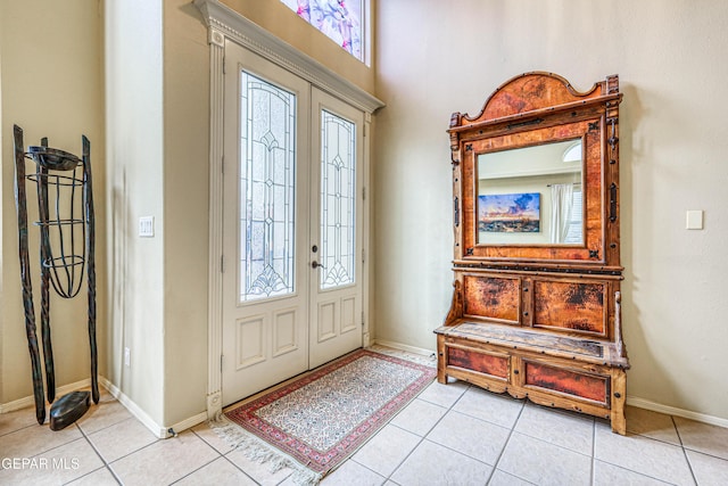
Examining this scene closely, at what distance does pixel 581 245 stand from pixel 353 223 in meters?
1.89

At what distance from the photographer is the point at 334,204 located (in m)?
2.99

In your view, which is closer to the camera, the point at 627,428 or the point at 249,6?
the point at 627,428

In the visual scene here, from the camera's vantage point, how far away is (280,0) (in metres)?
2.54

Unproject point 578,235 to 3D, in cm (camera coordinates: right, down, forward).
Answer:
(155, -6, 235)

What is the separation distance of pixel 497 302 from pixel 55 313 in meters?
3.30

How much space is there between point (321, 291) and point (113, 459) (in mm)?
1638

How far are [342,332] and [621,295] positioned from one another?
2.20 m

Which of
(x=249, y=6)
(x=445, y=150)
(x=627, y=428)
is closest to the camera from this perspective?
(x=627, y=428)

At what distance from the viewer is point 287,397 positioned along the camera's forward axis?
7.55 feet

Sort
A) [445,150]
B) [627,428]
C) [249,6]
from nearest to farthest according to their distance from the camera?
[627,428]
[249,6]
[445,150]

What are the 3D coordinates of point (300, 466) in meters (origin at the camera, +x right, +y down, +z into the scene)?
(-0.31, 1.11, 1.62)

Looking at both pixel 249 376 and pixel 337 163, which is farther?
pixel 337 163

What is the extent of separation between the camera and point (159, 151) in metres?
1.85

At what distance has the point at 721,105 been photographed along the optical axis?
6.42 feet

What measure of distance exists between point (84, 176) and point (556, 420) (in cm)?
336

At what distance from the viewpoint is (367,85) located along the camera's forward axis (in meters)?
3.38

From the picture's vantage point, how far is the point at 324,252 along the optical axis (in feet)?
9.53

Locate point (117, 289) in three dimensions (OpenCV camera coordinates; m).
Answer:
(-1.71, 0.32, 2.27)

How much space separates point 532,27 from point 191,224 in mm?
2887

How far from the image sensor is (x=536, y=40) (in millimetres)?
2525

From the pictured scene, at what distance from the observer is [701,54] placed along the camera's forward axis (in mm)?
2006
